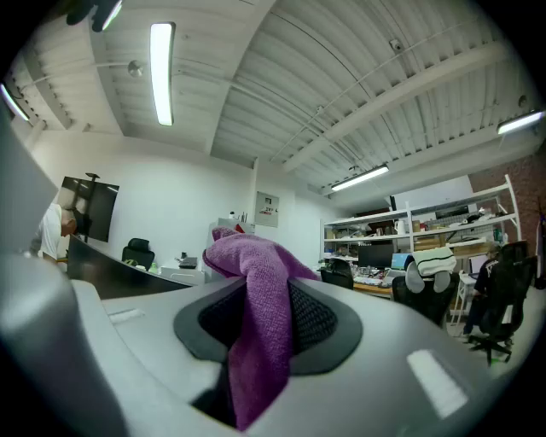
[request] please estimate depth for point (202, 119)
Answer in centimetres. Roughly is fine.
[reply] 142 cm
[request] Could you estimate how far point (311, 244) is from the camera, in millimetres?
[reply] 2749 mm
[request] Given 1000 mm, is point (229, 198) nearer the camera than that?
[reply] no
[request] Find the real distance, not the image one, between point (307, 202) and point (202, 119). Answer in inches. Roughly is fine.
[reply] 100 in
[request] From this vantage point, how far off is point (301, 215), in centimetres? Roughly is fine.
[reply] 272 cm
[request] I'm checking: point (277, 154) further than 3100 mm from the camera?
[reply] no
